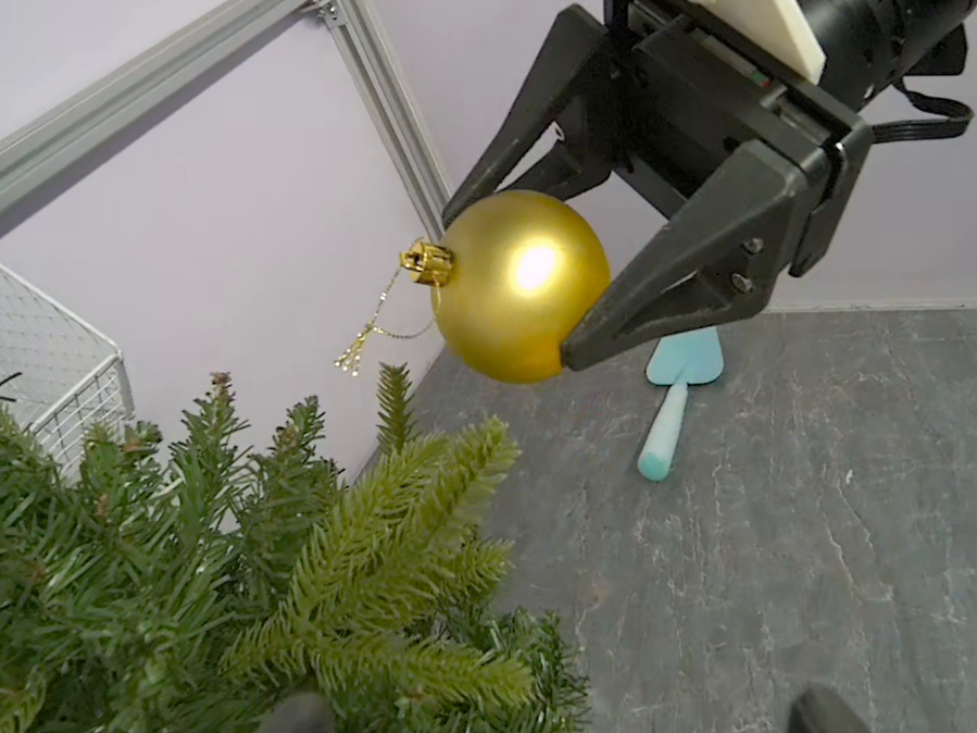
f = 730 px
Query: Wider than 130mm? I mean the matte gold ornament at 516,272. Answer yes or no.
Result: no
